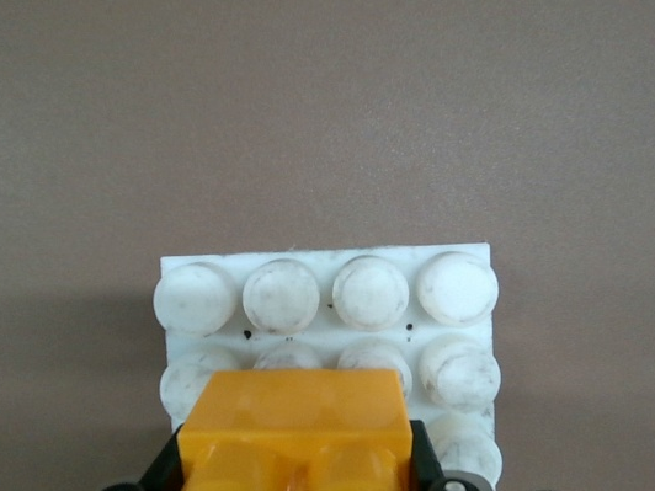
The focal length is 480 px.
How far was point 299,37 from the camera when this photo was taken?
18.8cm

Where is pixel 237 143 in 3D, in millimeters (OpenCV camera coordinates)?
(-36, -40, 189)

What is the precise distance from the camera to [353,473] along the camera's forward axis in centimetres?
11.2

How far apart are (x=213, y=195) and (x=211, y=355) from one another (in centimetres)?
6.2

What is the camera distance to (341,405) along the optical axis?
13.5 cm

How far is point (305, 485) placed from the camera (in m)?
0.119

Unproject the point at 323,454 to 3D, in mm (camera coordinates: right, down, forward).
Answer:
(-1, 54, 121)

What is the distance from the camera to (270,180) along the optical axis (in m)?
0.189

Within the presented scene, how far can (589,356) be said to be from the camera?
0.190 meters

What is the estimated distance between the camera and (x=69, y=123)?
189 millimetres

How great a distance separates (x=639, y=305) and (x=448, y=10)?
14.1 centimetres

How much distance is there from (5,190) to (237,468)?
15.0 cm

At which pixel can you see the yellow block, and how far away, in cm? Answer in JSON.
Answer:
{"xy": [294, 447], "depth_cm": 12.2}

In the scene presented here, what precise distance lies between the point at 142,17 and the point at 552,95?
163mm

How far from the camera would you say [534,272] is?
19.0 cm

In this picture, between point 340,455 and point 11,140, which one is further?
point 11,140

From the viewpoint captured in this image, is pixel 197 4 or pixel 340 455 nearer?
pixel 340 455
